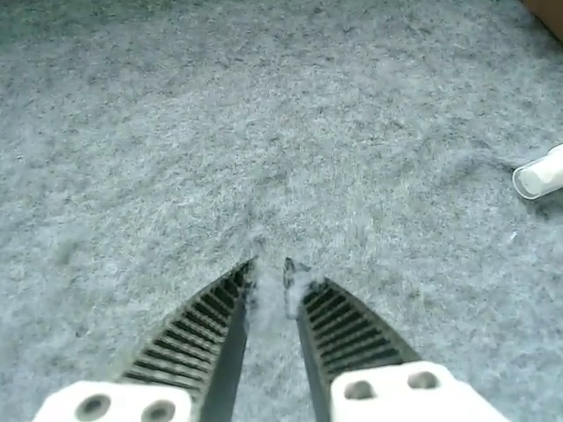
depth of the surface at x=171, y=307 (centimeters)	18.2
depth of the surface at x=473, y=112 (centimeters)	23.5
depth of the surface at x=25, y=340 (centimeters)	17.5
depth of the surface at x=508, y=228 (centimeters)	20.1
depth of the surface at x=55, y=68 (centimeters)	25.2
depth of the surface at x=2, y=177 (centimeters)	21.4
